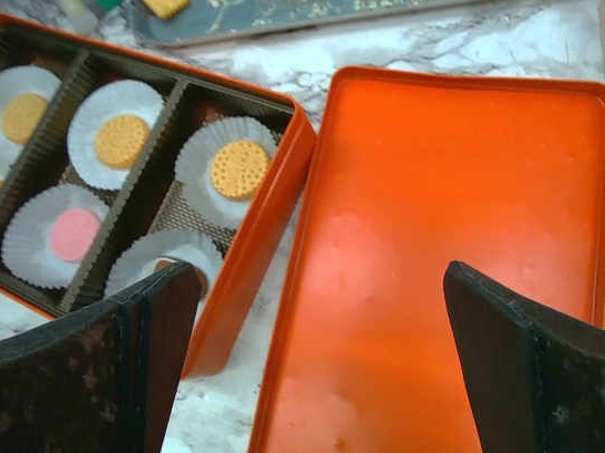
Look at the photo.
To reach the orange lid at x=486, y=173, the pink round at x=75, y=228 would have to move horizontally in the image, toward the right.
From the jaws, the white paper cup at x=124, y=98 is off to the left as seen in the photo.
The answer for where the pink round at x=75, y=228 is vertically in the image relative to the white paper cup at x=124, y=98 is down.
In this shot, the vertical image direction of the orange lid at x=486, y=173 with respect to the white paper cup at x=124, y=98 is down.
